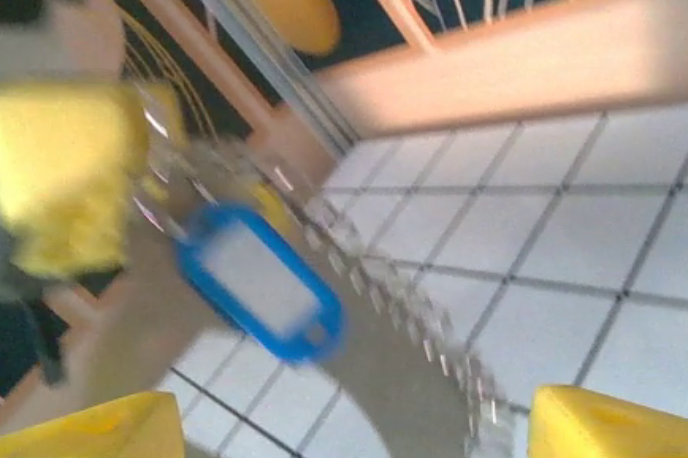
- What direction, left or right, puts the gripper in line with the key at column 259, row 281?
- Left, no doubt.
- How far ahead, along the approach direction, is the key at column 259, row 281 from the gripper fingers? Roughly is fine.
- 2 inches in the pointing direction.
